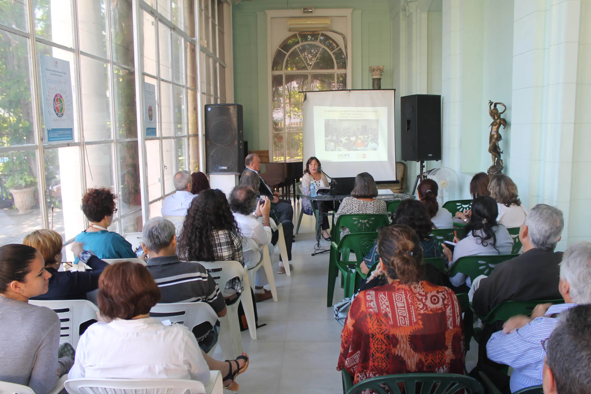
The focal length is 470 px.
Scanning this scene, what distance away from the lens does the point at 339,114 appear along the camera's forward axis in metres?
8.61

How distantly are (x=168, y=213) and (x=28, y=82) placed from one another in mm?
1834

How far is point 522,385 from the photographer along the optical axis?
1.66m

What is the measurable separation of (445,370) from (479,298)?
22.7 inches

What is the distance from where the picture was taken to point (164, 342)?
4.90 feet

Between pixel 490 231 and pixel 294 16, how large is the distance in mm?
8639

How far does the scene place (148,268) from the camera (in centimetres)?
214

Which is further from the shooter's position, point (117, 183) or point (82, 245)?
point (117, 183)

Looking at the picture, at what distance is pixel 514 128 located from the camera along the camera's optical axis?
182 inches

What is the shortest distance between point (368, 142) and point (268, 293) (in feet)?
17.1

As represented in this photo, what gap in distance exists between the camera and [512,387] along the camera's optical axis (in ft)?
5.61

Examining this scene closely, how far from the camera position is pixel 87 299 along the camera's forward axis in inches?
84.9

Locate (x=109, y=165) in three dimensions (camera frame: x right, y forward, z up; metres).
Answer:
(-1.61, 4.01, 0.27)

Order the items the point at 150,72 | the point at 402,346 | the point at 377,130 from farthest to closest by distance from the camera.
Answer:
the point at 377,130, the point at 150,72, the point at 402,346

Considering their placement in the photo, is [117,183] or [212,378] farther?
[117,183]

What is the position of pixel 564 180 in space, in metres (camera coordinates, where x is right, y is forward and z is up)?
(2.33, 4.02, 0.14)

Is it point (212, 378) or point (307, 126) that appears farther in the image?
point (307, 126)

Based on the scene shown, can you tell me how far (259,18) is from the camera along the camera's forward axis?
10336 millimetres

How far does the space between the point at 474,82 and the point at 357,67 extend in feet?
14.4

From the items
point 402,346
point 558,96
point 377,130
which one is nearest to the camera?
point 402,346

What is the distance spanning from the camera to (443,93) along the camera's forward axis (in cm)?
694

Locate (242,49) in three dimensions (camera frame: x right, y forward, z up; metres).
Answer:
(-1.19, 10.46, 3.31)

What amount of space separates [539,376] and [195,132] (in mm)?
6247
